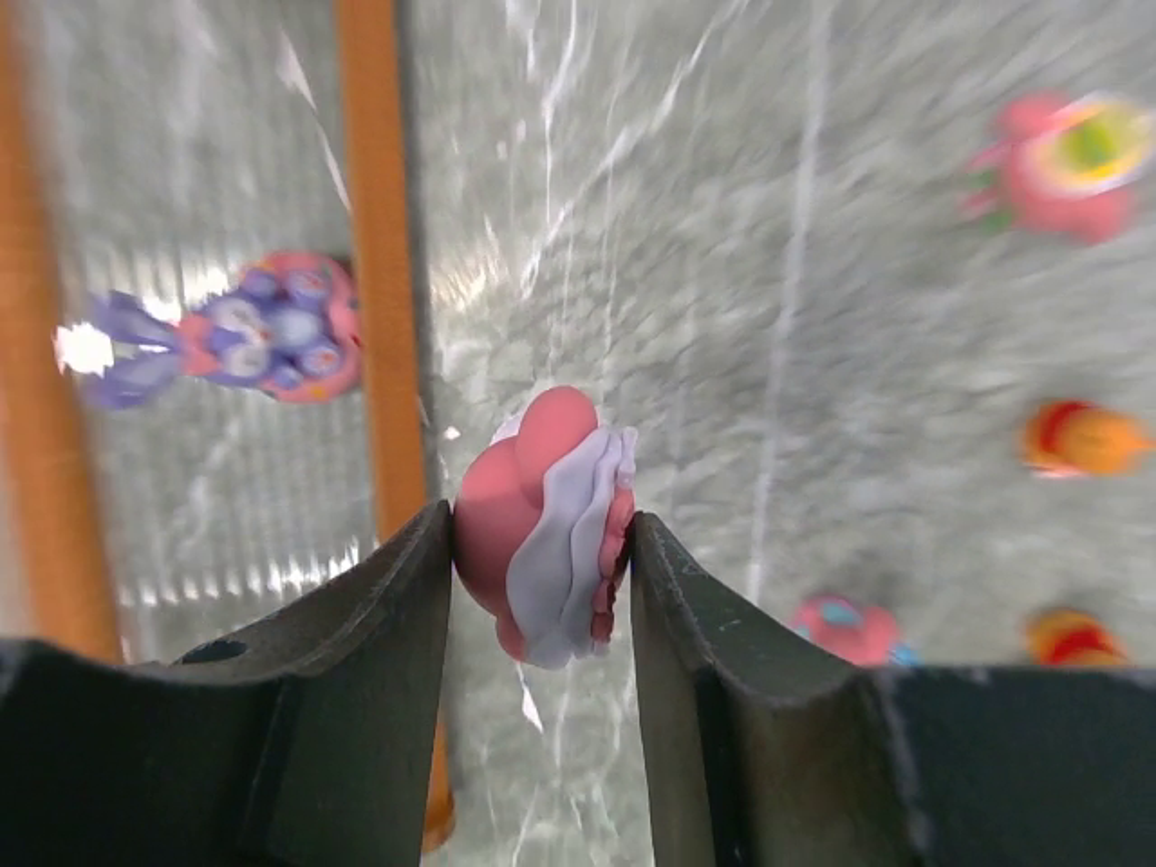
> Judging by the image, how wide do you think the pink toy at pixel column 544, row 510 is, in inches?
Just about 1.3 inches.
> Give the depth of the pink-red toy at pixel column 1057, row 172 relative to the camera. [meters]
It's roughly 0.234 meters from the lens.
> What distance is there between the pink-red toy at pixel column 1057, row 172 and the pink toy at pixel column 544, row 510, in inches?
Around 8.8 inches.
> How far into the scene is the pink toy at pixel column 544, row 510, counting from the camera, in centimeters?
Around 12.5 centimeters.
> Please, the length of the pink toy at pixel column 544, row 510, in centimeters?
around 5.3 centimeters
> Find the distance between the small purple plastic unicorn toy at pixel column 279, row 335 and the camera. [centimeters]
It's 27.1 centimeters away.
